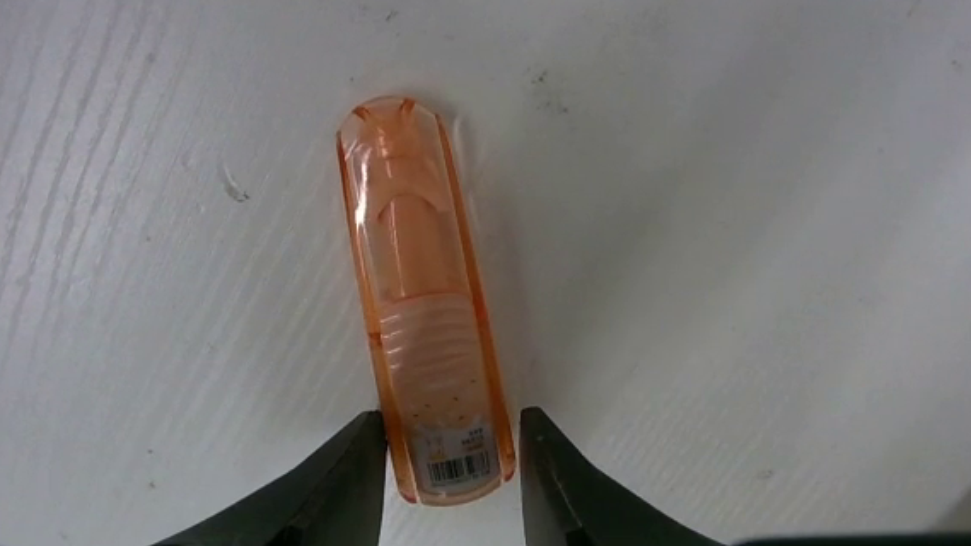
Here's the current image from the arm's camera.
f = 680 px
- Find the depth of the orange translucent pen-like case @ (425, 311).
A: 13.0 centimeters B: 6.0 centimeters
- A
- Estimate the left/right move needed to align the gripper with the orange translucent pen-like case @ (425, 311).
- Left: 0.4 centimeters
